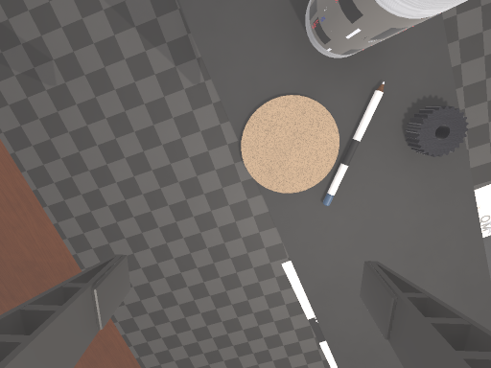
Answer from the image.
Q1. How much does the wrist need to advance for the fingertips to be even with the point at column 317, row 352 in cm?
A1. 18.1 cm

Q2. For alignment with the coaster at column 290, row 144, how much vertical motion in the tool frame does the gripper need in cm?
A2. 3.6 cm up

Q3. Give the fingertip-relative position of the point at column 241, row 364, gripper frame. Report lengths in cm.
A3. 1.1 cm left, 25.7 cm down, 17.9 cm forward

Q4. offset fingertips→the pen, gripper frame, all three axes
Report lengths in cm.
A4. 9.9 cm right, 3.6 cm up, 16.1 cm forward

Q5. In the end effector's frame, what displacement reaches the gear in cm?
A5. 17.8 cm right, 4.6 cm up, 15.5 cm forward

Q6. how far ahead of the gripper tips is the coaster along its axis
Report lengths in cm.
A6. 16.2 cm

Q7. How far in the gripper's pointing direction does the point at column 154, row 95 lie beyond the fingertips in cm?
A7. 16.2 cm

